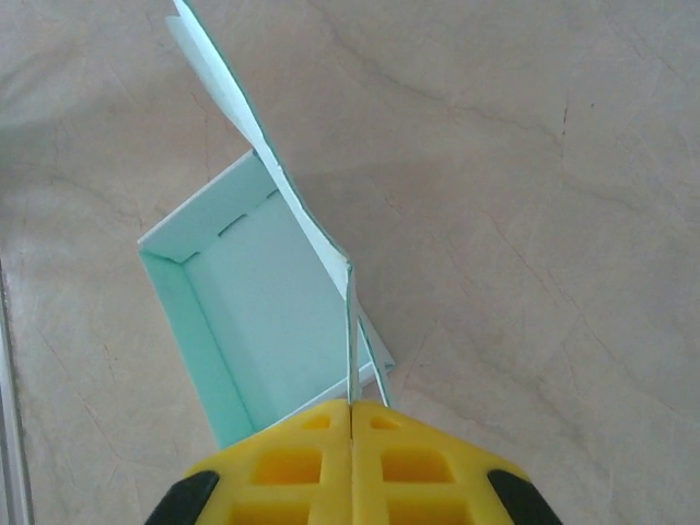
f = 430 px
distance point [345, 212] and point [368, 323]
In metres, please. About 0.075 metres
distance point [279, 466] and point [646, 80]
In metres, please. About 0.285 metres
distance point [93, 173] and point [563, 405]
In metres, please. About 0.393 metres
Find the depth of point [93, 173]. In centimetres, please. About 36.9 centimetres
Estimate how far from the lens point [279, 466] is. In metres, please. About 0.072 metres
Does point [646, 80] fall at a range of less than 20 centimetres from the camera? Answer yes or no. No
